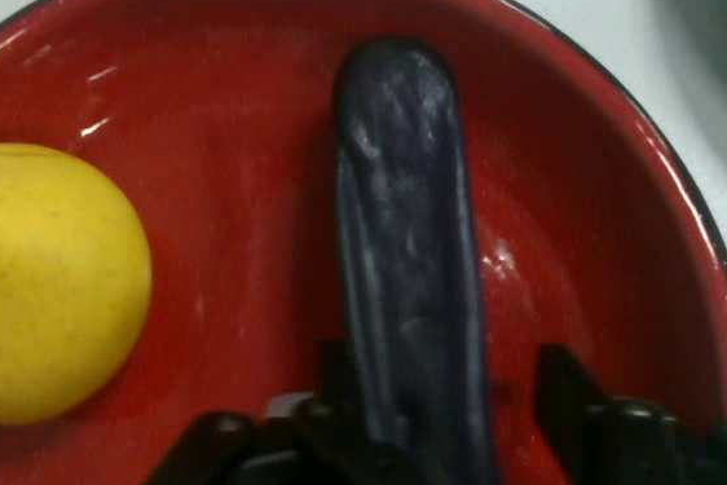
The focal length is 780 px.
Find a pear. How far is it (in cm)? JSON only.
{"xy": [26, 272], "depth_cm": 17.0}
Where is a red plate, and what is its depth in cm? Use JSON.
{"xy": [179, 70], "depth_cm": 23.7}
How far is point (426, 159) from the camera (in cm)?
19.4
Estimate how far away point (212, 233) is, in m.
0.233
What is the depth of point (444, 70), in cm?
20.3
